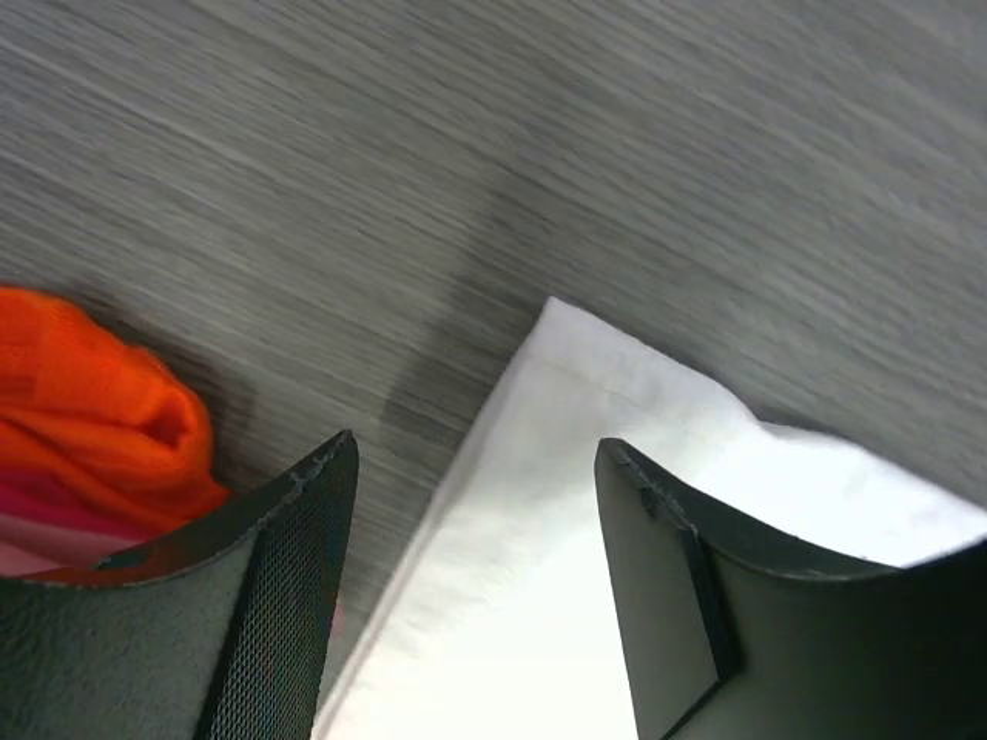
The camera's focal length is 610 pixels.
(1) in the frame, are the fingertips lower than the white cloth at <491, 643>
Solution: No.
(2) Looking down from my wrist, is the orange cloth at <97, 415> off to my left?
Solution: Yes.
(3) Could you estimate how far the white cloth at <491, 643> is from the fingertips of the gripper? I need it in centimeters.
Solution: Roughly 7.2 centimeters.
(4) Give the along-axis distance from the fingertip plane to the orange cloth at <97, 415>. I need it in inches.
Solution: Roughly 0.3 inches.
